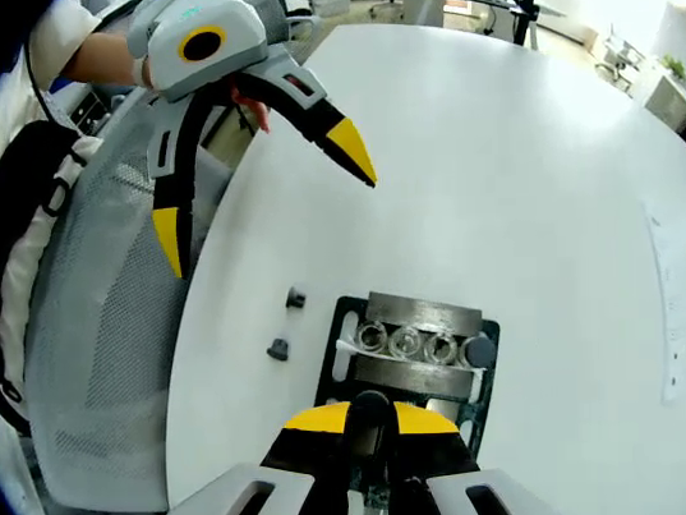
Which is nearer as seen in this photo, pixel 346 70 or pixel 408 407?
pixel 408 407

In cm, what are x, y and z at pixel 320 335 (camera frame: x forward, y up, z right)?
(21.9, -6.5, -2.0)

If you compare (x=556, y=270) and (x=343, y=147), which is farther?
(x=556, y=270)

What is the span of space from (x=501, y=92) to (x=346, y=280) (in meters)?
0.380

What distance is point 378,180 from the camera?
0.270m

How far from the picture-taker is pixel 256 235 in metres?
0.267

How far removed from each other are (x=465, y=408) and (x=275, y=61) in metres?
0.289

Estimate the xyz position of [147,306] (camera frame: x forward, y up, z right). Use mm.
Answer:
(247, -50, -224)

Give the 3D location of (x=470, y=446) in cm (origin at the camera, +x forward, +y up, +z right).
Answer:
(15.7, -14.8, 9.8)

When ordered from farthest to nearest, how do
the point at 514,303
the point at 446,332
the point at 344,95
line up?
the point at 344,95 → the point at 514,303 → the point at 446,332

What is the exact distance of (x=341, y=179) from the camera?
277 mm

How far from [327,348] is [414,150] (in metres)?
0.226

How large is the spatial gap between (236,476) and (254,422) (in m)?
0.180

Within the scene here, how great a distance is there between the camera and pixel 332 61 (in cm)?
39.6

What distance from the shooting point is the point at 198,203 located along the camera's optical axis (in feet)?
0.985

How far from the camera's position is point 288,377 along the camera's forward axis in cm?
20.9

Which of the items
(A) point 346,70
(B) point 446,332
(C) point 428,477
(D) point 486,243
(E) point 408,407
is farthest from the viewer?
(A) point 346,70

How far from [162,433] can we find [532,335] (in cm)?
39.7

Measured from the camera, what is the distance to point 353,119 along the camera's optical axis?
31.5cm

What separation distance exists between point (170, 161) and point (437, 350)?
0.216 metres

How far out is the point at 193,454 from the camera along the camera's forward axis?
0.189m

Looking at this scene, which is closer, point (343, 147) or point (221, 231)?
point (343, 147)

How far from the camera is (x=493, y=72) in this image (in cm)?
34.1
